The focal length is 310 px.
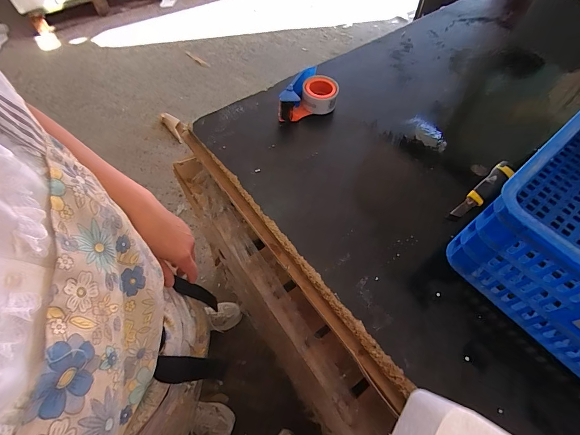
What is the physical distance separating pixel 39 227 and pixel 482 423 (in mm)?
339

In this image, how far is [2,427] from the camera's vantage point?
170 mm

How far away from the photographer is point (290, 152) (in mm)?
661

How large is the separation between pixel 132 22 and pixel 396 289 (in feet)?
9.067

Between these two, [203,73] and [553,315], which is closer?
[553,315]

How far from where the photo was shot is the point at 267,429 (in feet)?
3.463

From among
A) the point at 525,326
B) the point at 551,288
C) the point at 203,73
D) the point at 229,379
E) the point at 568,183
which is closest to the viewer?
the point at 551,288

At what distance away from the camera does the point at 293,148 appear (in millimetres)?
662

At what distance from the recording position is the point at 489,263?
456 millimetres

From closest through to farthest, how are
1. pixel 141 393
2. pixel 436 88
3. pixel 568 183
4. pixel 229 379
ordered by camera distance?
pixel 141 393 < pixel 568 183 < pixel 436 88 < pixel 229 379

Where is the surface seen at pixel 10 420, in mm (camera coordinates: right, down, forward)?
(-159, 116, 174)

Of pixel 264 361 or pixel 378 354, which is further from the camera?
pixel 264 361

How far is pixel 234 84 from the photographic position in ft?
6.601

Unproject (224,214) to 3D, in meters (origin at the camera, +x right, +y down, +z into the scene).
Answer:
(-0.154, -0.008, 0.720)

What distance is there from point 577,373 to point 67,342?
0.619 meters

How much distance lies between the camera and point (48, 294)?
20.3 centimetres

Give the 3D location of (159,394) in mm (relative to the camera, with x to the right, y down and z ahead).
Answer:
(-156, 212, 366)

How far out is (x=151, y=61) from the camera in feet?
6.771

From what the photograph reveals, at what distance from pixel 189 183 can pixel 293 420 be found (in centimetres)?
89.3

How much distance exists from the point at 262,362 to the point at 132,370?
96.5 cm

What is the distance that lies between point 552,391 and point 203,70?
225.3 centimetres

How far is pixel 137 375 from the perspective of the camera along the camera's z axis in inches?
12.11
